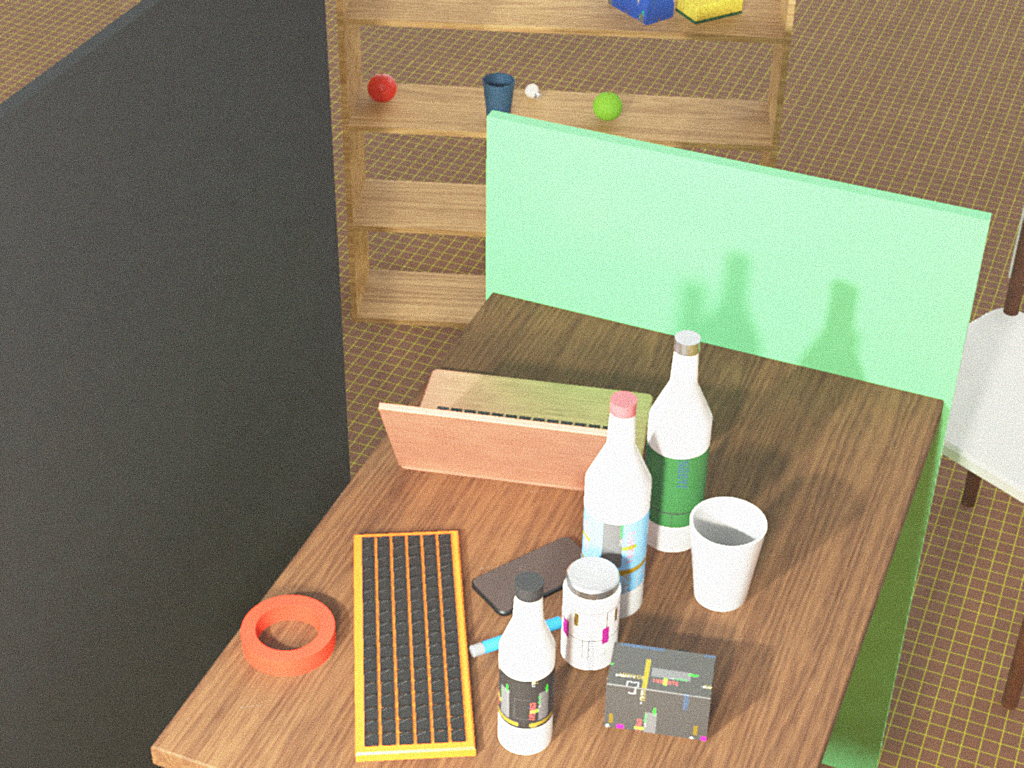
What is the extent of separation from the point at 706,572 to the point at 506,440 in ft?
0.971

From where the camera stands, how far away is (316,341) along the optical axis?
2762mm

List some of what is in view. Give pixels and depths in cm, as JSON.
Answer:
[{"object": "box", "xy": [659, 691], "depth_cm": 191.9}, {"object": "phone", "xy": [536, 560], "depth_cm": 217.1}]

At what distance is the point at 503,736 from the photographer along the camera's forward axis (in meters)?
1.933

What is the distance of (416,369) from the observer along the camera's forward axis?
150.74 inches

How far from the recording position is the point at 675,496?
7.036 ft

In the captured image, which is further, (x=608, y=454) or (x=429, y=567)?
(x=429, y=567)

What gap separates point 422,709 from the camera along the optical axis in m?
1.961

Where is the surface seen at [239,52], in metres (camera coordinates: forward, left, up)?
(2.307, 0.357, 0.434)

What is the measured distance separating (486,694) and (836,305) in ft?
2.609

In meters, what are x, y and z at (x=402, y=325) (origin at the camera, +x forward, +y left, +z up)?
(3.961, 0.246, 0.131)

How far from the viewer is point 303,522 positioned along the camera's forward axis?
2887 millimetres

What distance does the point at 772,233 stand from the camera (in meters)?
2.414

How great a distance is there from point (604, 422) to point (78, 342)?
2.328ft

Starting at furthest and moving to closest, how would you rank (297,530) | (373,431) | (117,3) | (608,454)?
(117,3), (373,431), (297,530), (608,454)

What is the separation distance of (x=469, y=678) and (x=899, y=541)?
2.918 ft

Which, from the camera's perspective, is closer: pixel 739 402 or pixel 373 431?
pixel 739 402

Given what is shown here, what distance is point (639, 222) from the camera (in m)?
2.488
